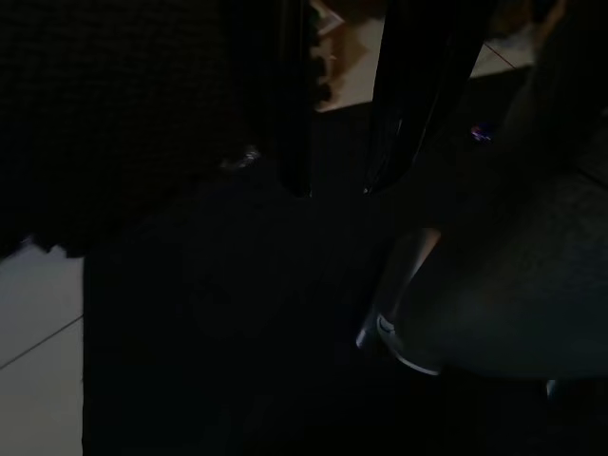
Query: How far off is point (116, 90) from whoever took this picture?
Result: 49.7 cm
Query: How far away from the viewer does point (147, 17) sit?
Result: 47.1 cm
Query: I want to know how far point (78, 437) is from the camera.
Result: 51.5 cm
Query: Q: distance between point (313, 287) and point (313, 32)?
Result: 42.7 cm
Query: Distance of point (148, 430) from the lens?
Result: 51.3 cm
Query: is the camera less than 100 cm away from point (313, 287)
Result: Yes
